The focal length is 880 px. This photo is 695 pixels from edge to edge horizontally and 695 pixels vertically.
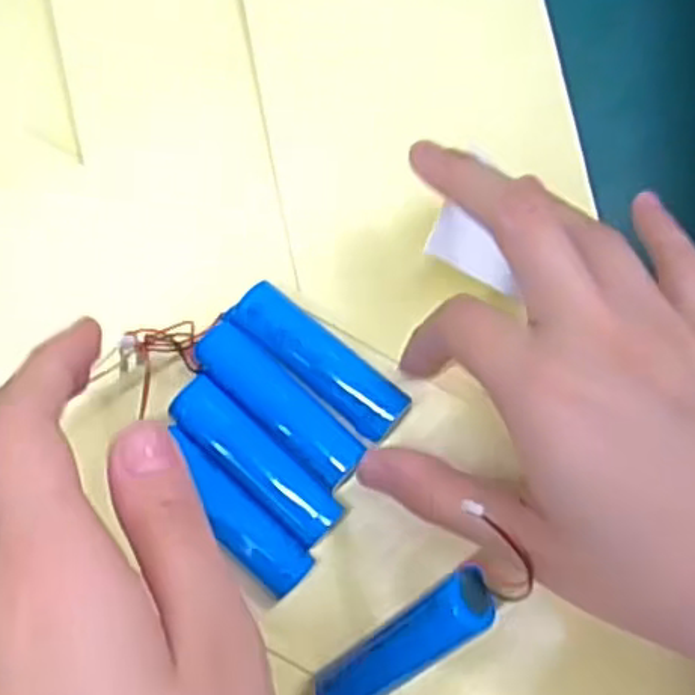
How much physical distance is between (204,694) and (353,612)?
4.61 inches

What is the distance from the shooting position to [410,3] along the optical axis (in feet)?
1.096

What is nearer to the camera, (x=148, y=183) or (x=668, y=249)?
(x=668, y=249)

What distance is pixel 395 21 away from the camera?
0.334m

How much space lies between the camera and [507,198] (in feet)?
0.790

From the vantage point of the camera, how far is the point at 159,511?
204 mm

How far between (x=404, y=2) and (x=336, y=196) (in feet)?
0.265

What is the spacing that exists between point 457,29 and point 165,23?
0.356 ft

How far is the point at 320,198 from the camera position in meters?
0.321

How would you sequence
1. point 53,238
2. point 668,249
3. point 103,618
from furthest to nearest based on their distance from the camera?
point 53,238 → point 668,249 → point 103,618

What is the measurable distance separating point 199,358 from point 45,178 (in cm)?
9.0

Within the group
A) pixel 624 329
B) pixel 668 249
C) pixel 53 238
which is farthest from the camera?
pixel 53 238

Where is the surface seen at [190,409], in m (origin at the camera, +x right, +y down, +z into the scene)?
(-0.051, 0.020, 0.292)

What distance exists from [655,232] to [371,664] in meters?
0.161

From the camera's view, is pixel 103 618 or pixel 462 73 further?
pixel 462 73

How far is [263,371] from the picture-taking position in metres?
0.293

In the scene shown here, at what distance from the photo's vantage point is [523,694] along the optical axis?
11.09 inches

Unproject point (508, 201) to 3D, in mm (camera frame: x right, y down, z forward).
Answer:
(45, -40, 240)

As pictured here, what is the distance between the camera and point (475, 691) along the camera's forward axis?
0.928 ft

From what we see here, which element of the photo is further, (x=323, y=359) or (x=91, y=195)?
(x=91, y=195)

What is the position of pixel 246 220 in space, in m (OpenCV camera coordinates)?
(-0.036, -0.045, 0.321)

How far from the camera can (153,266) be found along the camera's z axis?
0.320 metres

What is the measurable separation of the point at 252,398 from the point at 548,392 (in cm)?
10.7
